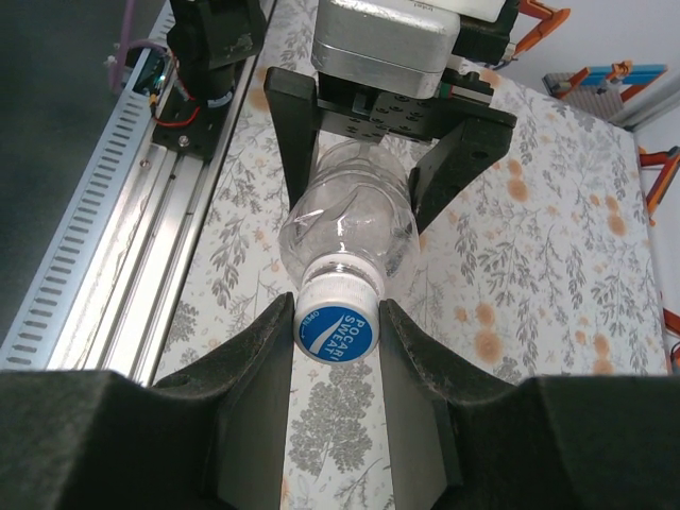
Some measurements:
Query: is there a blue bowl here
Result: no
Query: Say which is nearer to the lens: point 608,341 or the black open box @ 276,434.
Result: I can't answer that: there isn't a black open box in the photo.
